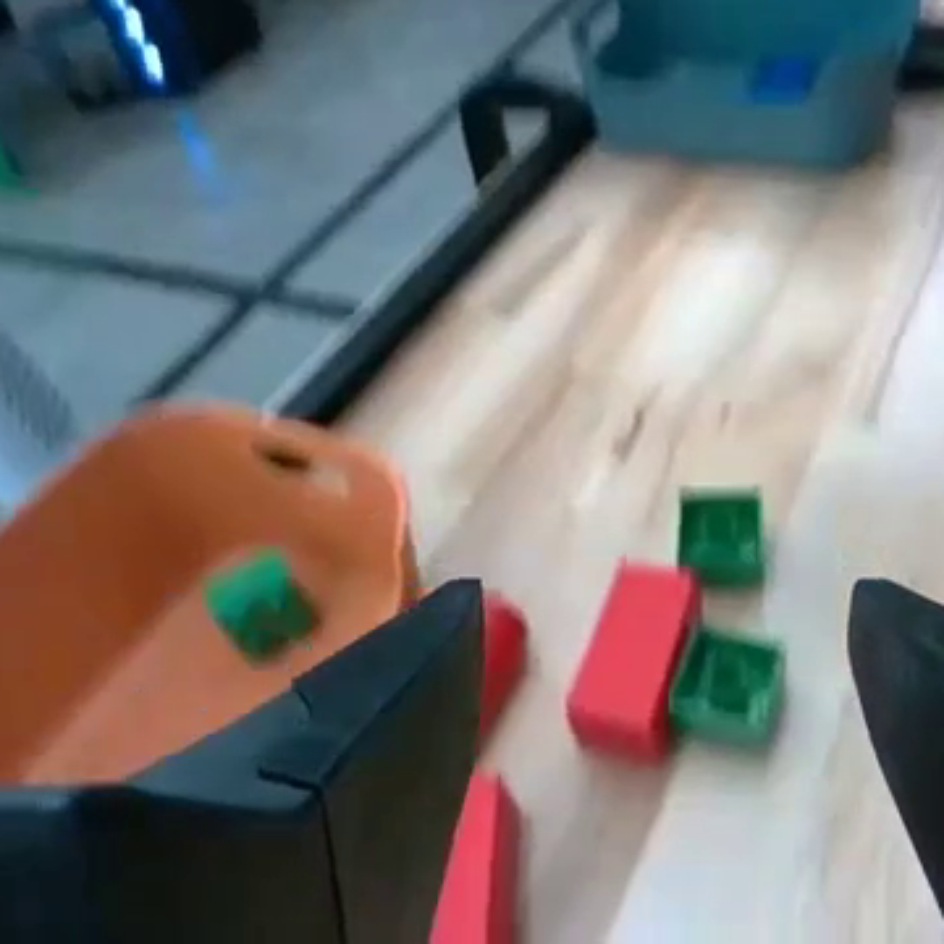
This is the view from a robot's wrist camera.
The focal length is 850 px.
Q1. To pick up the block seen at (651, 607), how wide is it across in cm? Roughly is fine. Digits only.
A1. 3

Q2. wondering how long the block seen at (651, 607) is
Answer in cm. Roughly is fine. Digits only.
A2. 7

